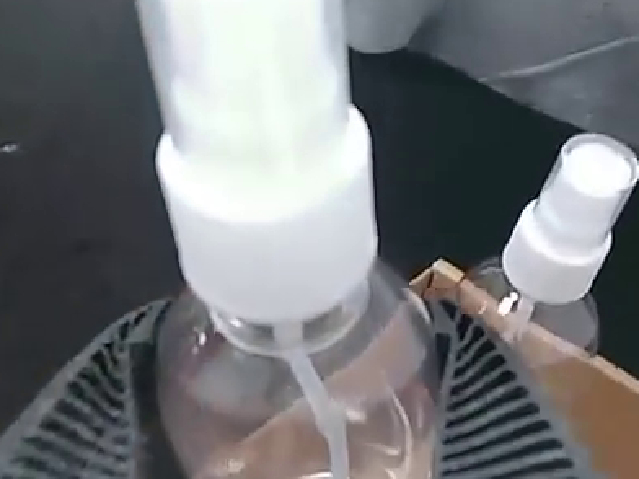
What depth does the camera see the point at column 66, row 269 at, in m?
Roughly 0.304 m
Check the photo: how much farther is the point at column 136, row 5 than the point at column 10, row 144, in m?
Roughly 0.096 m
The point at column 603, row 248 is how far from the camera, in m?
Roughly 0.185 m
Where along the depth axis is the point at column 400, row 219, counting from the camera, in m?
Roughly 0.337 m
